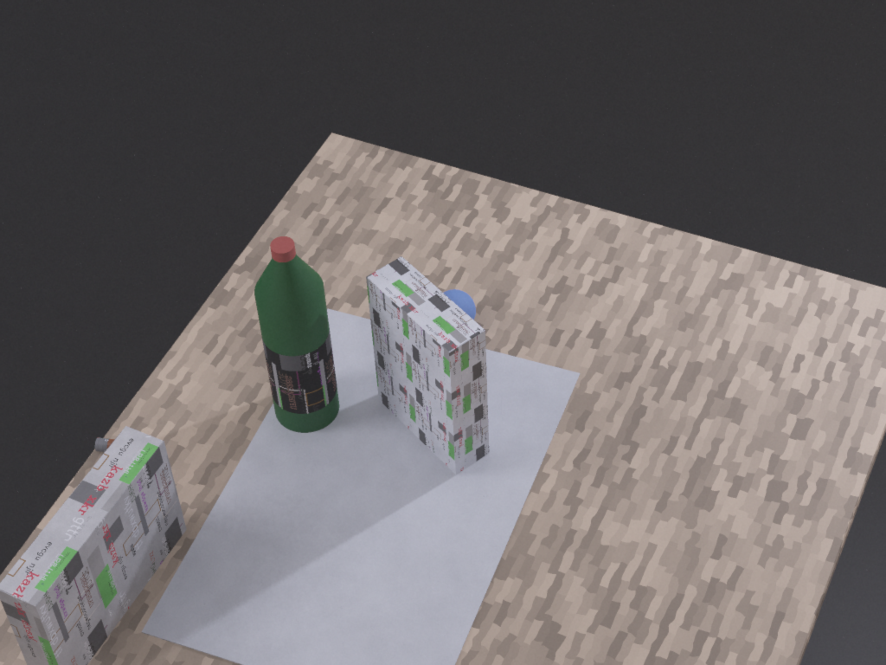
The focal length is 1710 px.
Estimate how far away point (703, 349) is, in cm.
237.5
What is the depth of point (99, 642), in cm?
208.1
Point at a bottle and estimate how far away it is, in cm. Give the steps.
Location: (297, 340)
Endpoints: (262, 339), (329, 328)
Size in pixels = √((329 − 262)² + (339 − 328)²) = 68 px
Real size ≈ 8.6 cm
Depth = focal length × real size ÷ size in pixels = 1710 × 8.6 ÷ 68 = 216.3 cm
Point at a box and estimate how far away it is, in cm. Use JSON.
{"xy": [429, 364], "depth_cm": 212.9}
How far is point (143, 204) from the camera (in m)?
3.760
